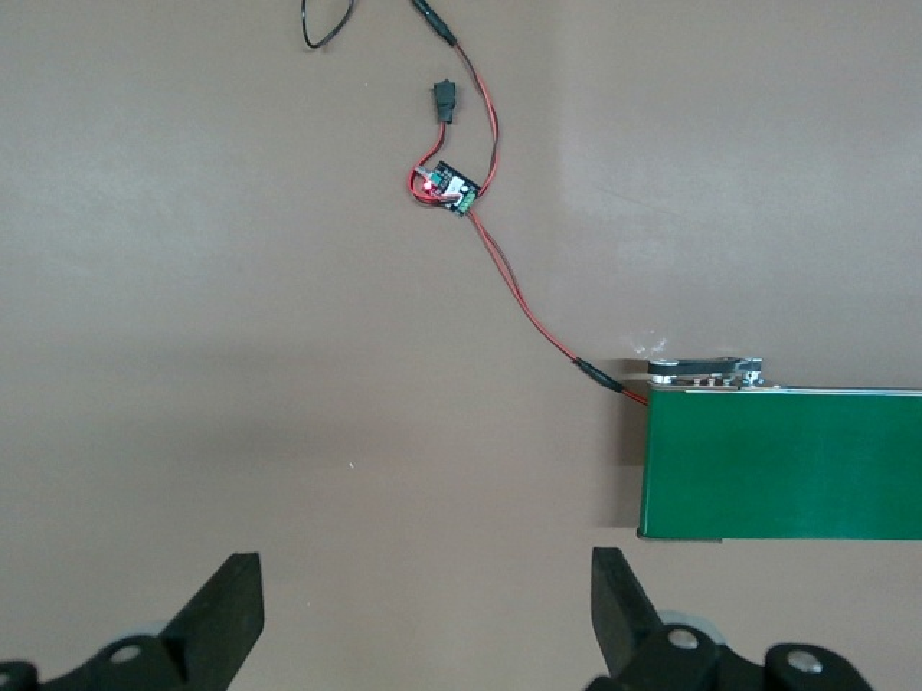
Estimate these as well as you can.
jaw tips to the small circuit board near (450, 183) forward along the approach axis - 0.41 metres.
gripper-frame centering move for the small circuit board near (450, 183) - 0.01 metres left, 0.19 metres up.
